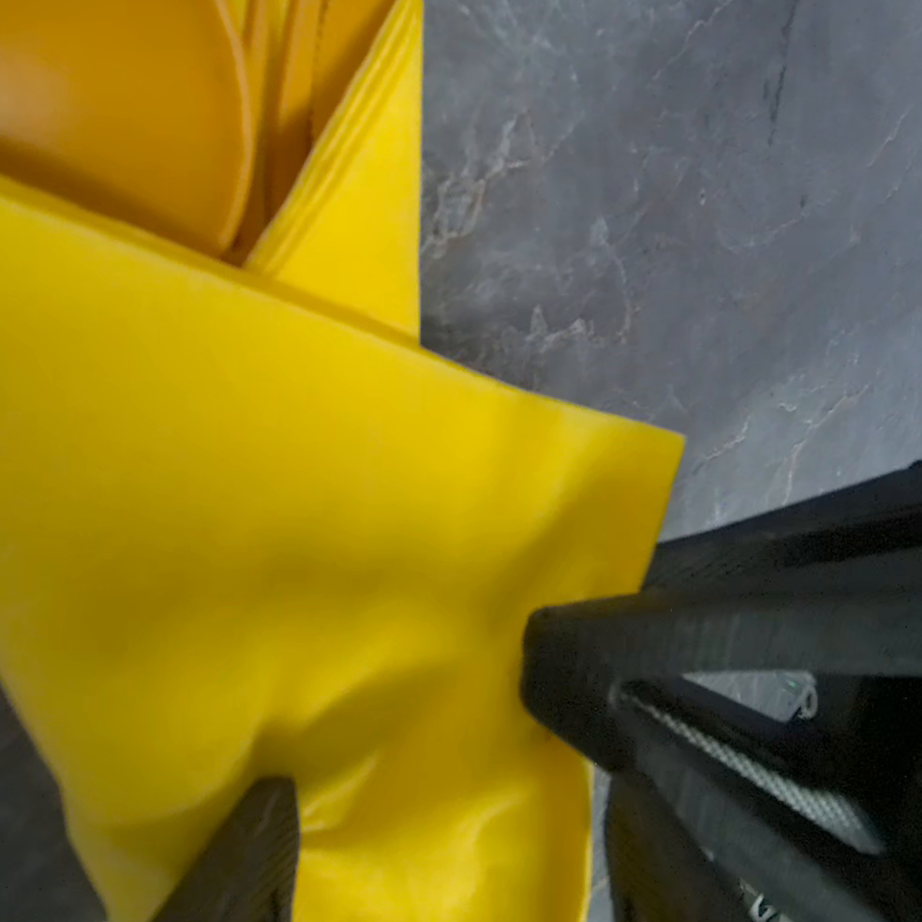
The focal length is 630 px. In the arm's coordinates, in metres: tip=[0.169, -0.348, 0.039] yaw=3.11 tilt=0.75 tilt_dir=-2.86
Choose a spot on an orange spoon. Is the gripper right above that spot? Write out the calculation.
Orange spoon: at (18, 36)
Going straight down, the gripper lands at: (368, 761)
Gap right in the picture: about -0.036 m
Gap up in the picture: about 0.095 m
Picture right, in the arm's axes = (cos(yaw), sin(yaw)) = (cos(3.11), sin(3.11)) = (-1.000, 0.032)
Picture up, in the arm's axes = (-sin(yaw), cos(yaw)) = (-0.032, -1.000)
Move = gap right * picture right + gap up * picture up = -0.036 * (-1.000, 0.032) + 0.095 * (-0.032, -1.000) = (0.033, -0.096) m
New position = tip + move = (0.169, -0.348) + (0.033, -0.096) = (0.202, -0.444) m
Distance to move = sqrt(0.033^2 + (-0.096)^2) = 0.102 m
Lined up (within 0.02 m)? 0.102 >= 0.02, so no
